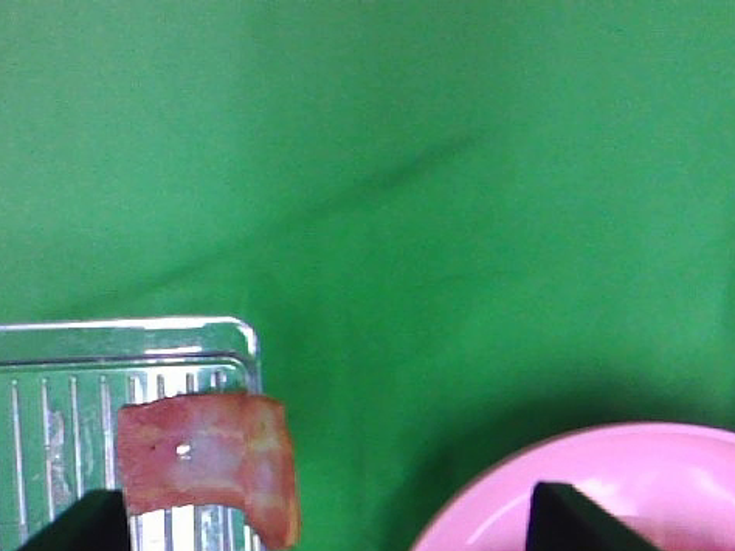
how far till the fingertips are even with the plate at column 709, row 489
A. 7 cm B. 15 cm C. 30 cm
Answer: B
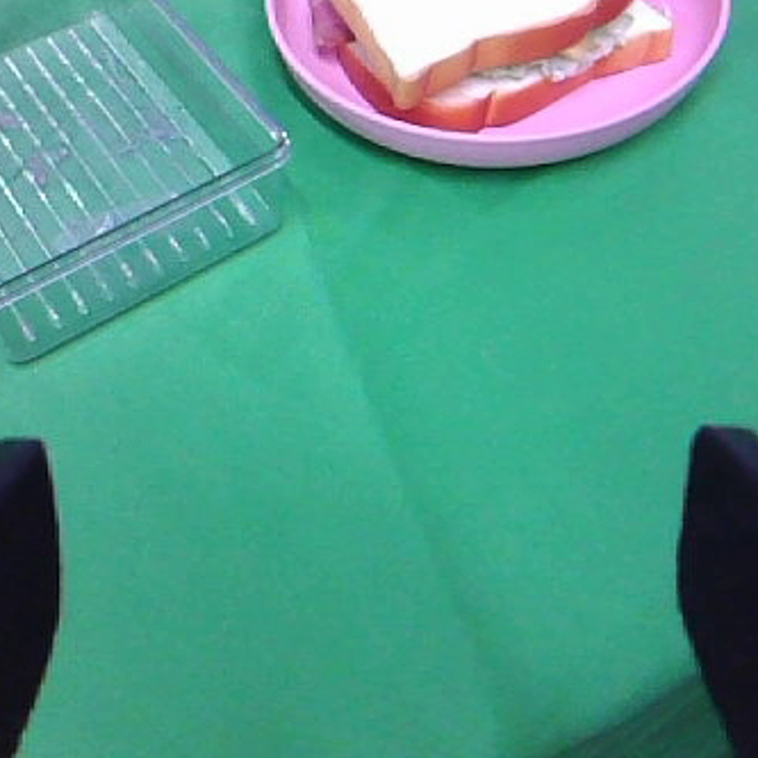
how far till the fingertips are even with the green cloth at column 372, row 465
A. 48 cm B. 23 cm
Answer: B
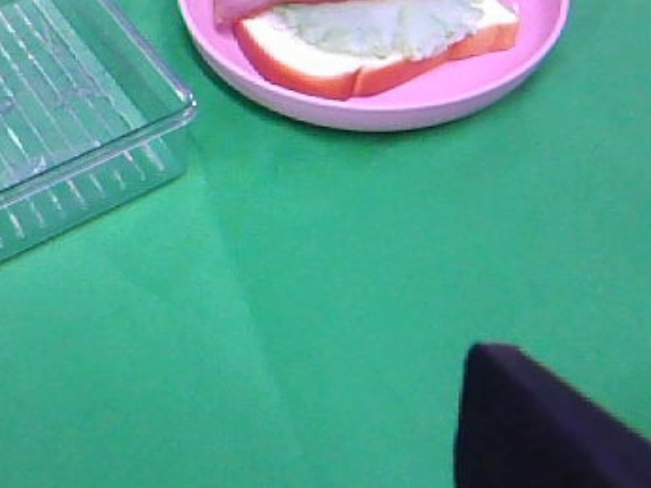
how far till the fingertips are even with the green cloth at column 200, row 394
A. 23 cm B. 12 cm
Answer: A
